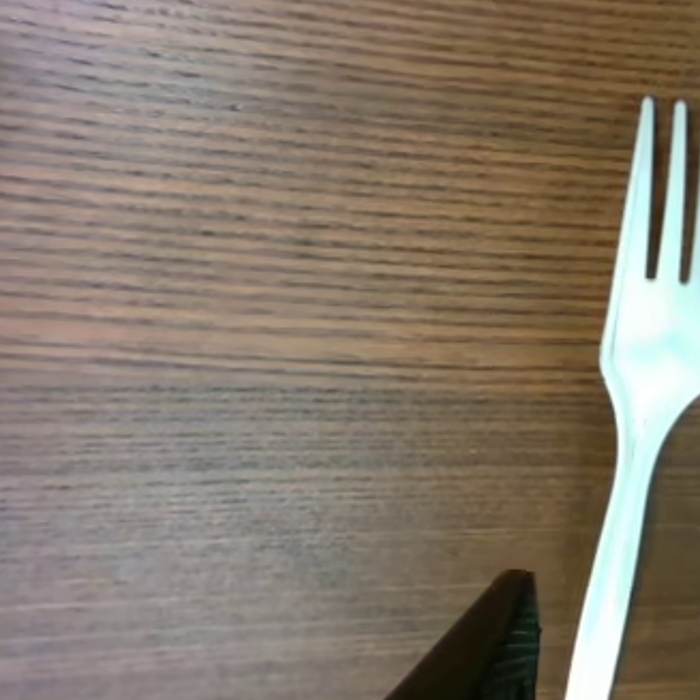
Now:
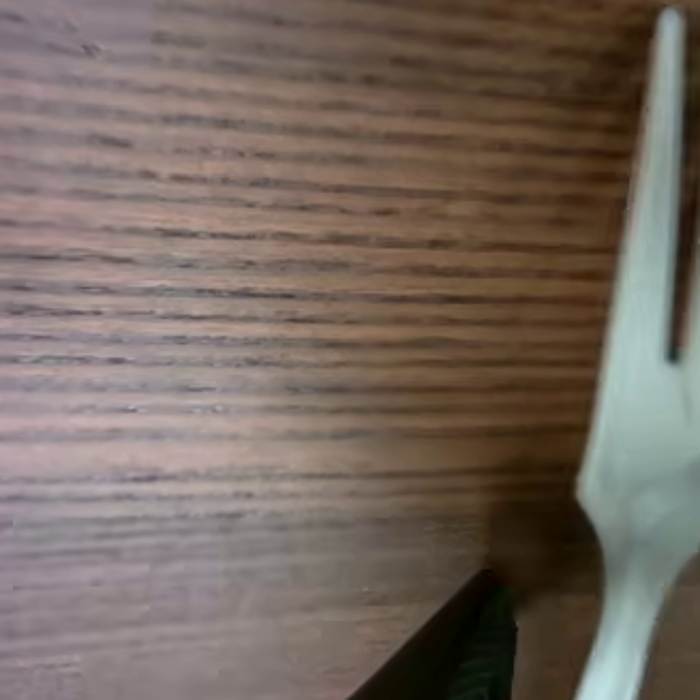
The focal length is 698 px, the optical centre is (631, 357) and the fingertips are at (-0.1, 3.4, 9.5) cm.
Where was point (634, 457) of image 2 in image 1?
[632, 347]
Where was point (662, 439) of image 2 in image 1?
[648, 334]
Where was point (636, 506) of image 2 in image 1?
[636, 386]
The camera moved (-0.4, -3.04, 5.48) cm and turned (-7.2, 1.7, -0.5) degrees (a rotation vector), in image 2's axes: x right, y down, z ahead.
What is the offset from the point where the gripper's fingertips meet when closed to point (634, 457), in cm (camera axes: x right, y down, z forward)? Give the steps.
In image 1: (632, 347)
Lens distortion: small
With the camera's turn undone = (632, 347) rotated by (7.2, -1.7, 0.5) degrees = (612, 259)
Parallax in y = 259 - 457 = -198 px
Pixels from centre = 259 - 357 = -98 px
Depth = (focal length * move down - pixels from centre * move ahead) / parallax = (698 * (-3.04) - (-98) * 5.48) / (-198) = (-2121.92 - (-537.04)) / (-198) = -1584.88 / (-198) = 8.0 cm
Right of the camera = (x - centre x) * depth / focal length = (634 - 631) * 8.0 / 698 = 0.0 cm
Down from the camera = (y - centre y) * depth / focal length = (457 - 357) * 8.0 / 698 = 1.1 cm
Offset = (right, down, depth) - fingertips = (0.0, 1.1, 8.0) - (-0.1, 3.4, 9.5) = (0.1, -2.3, -1.5) cm
Would the fingertips close on that exact spot? no
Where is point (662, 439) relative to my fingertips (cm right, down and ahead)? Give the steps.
In image 1: (648, 334)
Lens distortion: small
With the camera's turn undone = (648, 334) rotated by (7.2, -1.7, 0.5) degrees = (628, 245)
Parallax in y = 245 - 439 = -194 px
Pixels from centre = 245 - 357 = -112 px
Depth = (focal length * move down - pixels from centre * move ahead) / parallax = (698 * (-3.04) - (-112) * 5.48) / (-194) = (-2121.92 - (-613.76)) / (-194) = -1508.16 / (-194) = 7.8 cm
Right of the camera = (x - centre x) * depth / focal length = (662 - 631) * 7.8 / 698 = 0.3 cm
Down from the camera = (y - centre y) * depth / focal length = (439 - 357) * 7.8 / 698 = 0.9 cm
Offset = (right, down, depth) - fingertips = (0.3, 0.9, 7.8) - (-0.1, 3.4, 9.5) = (0.4, -2.5, -1.7) cm
Would the fingertips close on that exact spot? no
